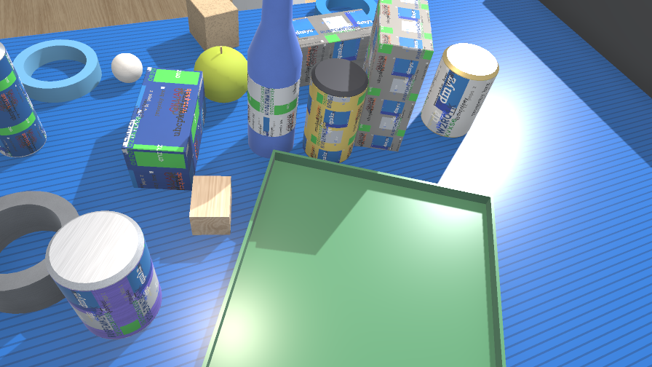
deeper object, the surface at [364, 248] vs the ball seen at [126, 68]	The ball seen at [126, 68]
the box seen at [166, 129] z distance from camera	52 cm
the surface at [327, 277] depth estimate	51 cm
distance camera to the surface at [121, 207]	53 cm
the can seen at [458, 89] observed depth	60 cm
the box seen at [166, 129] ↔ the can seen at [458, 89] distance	36 cm
